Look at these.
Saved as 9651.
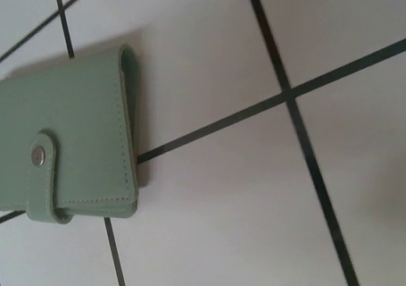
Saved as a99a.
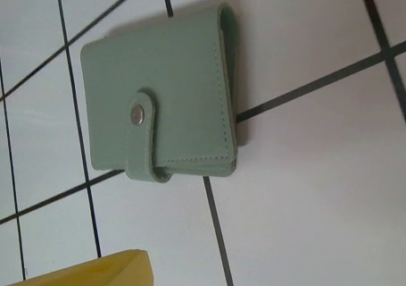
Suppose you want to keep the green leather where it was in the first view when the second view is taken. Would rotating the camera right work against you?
no
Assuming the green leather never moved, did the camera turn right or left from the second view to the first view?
right
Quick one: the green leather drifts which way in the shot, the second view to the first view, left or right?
left
